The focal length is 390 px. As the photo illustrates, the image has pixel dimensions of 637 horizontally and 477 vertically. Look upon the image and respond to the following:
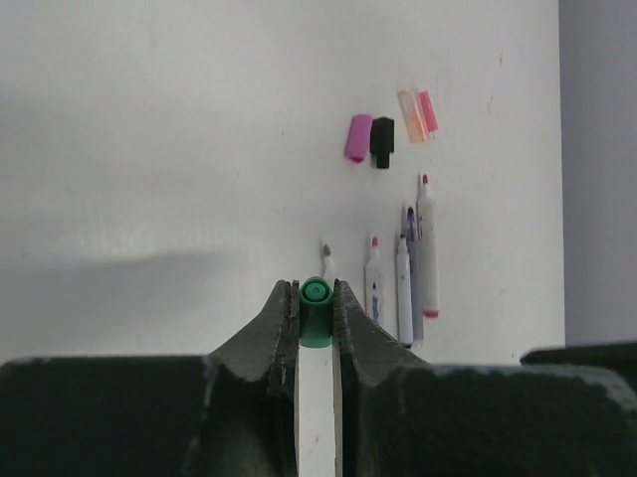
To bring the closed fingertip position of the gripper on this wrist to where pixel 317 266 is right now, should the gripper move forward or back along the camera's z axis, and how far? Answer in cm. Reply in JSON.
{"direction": "forward", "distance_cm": 9.0}

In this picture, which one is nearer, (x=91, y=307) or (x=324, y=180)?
(x=91, y=307)

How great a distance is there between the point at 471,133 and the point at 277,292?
29.8 cm

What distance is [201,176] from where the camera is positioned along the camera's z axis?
0.19 meters

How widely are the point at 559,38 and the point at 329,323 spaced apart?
579mm

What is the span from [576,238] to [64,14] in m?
0.59

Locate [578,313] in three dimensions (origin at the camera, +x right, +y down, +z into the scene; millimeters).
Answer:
(358, 98, 532)

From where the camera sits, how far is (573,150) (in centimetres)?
52.0

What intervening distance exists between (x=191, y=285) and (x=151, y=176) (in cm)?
5.4

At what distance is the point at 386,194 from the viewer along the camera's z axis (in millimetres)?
280

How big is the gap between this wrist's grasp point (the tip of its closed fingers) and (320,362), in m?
0.11

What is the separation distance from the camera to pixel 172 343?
0.601ft

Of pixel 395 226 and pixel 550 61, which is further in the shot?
pixel 550 61

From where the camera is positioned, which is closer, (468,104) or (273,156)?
(273,156)

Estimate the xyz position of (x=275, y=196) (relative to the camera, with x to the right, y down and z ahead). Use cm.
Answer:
(-2.5, -2.6, 21.9)

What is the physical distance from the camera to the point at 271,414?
0.251 ft

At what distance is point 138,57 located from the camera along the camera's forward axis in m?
0.17

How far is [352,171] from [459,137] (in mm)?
139

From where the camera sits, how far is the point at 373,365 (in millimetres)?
71

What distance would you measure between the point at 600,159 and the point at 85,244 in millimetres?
590

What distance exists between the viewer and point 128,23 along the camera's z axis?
0.17 m

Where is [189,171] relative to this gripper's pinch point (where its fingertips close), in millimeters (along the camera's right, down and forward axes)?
(-62, -52, 38)

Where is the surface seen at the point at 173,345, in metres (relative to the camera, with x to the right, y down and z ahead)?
(-0.069, 0.049, 0.184)

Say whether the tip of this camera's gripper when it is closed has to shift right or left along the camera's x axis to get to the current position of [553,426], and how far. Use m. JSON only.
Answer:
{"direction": "right", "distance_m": 0.018}

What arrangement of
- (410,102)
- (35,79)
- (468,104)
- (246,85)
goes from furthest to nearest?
(468,104), (410,102), (246,85), (35,79)

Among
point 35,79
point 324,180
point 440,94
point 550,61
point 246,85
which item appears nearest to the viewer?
point 35,79

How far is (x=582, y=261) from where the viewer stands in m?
0.53
